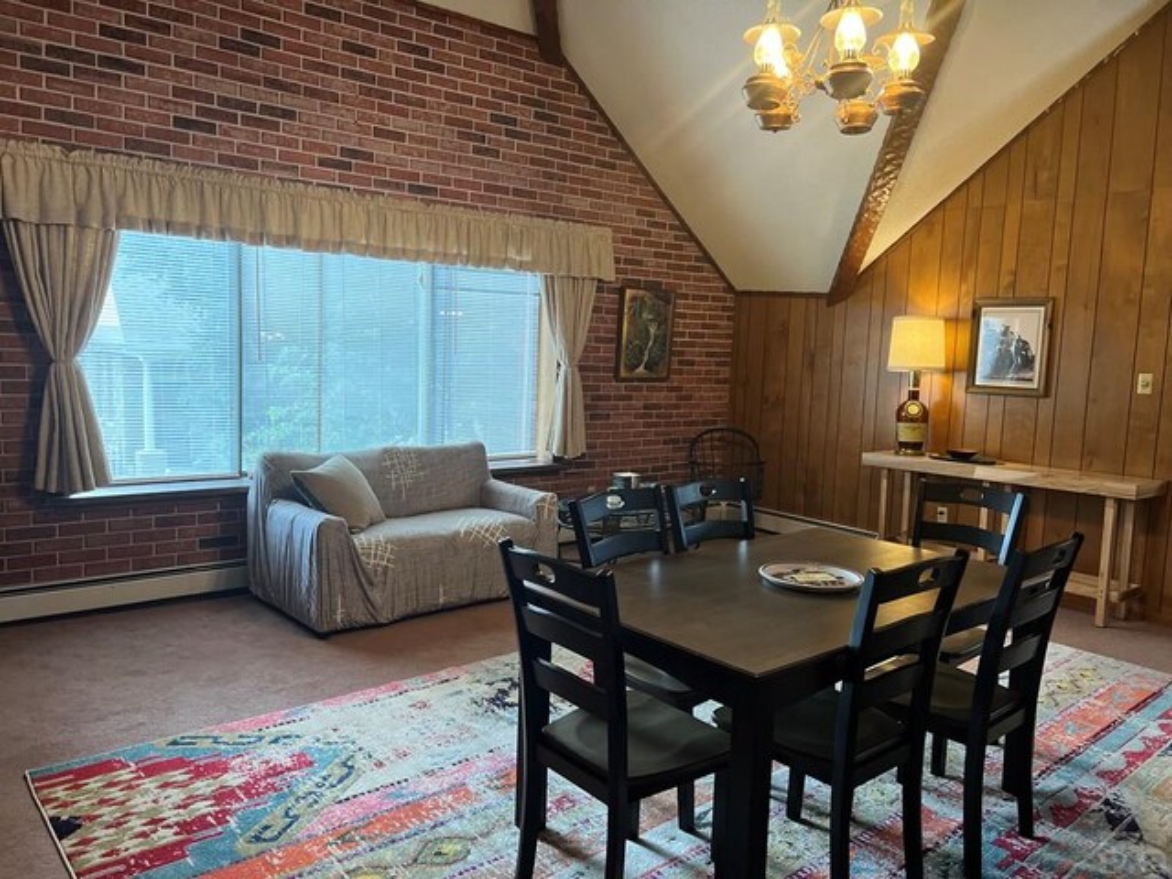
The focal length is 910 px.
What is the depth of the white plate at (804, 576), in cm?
263.3
